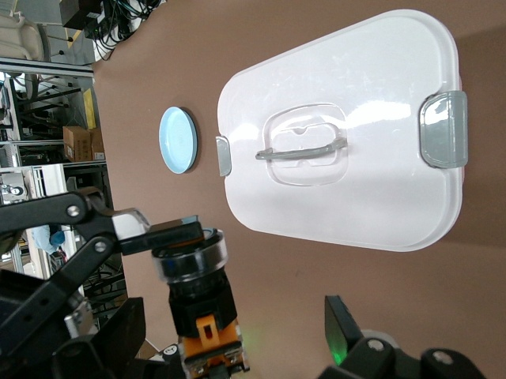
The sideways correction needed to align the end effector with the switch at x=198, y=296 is 24 mm to the left.
